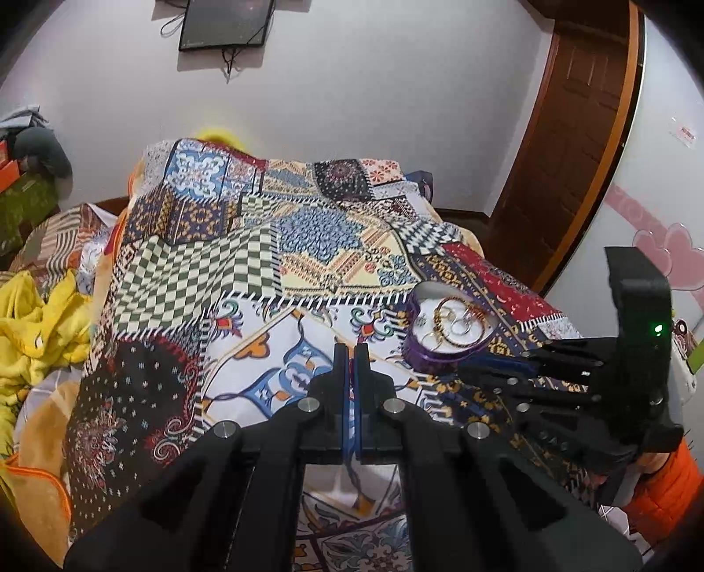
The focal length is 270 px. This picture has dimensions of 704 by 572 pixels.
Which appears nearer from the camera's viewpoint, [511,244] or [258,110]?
[258,110]

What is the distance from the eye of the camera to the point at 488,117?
58.80 inches

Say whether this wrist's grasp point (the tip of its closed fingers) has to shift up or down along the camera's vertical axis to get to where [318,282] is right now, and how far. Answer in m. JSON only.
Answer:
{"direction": "up", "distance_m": 0.036}

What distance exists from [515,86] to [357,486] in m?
2.348

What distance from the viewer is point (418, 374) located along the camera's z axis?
0.795 feet

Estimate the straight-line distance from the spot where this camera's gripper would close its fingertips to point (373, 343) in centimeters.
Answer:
13.7

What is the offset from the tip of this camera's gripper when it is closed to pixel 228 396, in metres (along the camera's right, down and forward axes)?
(-0.085, 0.042, 0.028)

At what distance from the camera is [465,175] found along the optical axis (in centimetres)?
181.4

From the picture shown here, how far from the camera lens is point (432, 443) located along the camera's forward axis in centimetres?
6.1

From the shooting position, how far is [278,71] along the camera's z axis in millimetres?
968

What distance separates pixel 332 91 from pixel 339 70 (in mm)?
128

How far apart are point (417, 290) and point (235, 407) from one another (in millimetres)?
211

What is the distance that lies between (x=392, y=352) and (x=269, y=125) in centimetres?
132.8

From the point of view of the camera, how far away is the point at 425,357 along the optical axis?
23.0cm

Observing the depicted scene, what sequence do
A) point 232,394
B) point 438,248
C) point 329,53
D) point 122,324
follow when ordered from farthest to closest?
point 329,53 > point 438,248 > point 122,324 > point 232,394

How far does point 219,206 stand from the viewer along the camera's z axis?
0.451 m

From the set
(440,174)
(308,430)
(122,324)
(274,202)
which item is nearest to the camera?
(308,430)

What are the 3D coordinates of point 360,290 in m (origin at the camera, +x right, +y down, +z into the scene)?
(0.009, 0.008, 0.308)

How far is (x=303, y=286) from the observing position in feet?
0.955

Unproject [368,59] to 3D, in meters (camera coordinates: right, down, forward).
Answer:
(0.080, -1.172, 1.047)

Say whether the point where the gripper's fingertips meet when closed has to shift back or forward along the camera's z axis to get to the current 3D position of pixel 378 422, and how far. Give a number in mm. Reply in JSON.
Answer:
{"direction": "back", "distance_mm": 55}

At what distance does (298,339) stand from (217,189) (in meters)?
0.418

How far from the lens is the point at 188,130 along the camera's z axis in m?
0.991

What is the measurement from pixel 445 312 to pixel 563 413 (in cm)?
18.1

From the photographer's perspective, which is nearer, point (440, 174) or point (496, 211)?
point (440, 174)

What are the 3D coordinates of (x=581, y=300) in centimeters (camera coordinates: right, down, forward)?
(104.6, 7.5, 91.2)

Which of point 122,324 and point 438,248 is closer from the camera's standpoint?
point 122,324
